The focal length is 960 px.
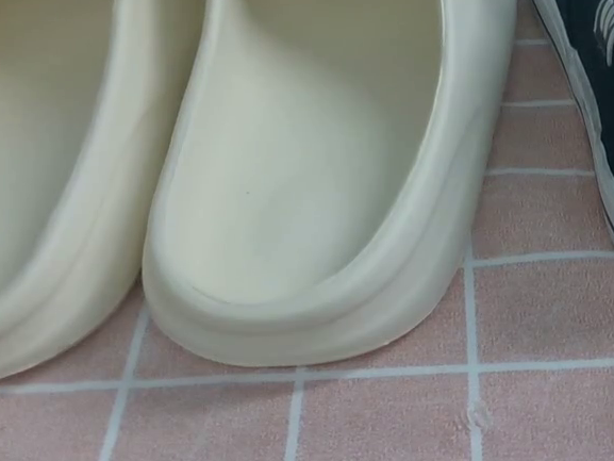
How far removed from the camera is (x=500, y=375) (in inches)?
10.55

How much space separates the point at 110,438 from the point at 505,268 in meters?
0.124

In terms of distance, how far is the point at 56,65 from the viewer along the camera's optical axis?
0.378 metres

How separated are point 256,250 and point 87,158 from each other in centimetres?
5.6

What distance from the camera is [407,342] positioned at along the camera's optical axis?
282 millimetres

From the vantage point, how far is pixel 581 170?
12.63 inches

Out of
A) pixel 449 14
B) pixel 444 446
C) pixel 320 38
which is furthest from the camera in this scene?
pixel 320 38

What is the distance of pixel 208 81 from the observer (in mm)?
320

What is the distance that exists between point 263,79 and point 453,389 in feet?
0.439

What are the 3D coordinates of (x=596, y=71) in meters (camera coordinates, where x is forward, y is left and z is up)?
(0.267, -0.082, 0.045)

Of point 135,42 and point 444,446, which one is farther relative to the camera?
point 135,42

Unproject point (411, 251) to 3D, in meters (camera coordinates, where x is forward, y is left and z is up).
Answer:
(0.269, -0.029, -0.006)

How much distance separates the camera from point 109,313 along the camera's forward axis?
0.304m

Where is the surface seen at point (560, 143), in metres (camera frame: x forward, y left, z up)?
(0.333, -0.089, 0.031)

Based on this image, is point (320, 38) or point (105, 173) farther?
point (320, 38)

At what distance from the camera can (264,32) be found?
1.175 ft

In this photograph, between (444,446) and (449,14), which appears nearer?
(444,446)

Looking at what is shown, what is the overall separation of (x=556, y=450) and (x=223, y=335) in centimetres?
9.5

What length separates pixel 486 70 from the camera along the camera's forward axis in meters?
0.322

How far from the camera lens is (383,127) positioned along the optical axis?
12.73 inches

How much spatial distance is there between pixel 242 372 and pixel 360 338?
37mm

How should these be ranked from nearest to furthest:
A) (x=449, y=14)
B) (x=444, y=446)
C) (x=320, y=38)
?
(x=444, y=446)
(x=449, y=14)
(x=320, y=38)

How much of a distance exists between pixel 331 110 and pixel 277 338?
0.321ft
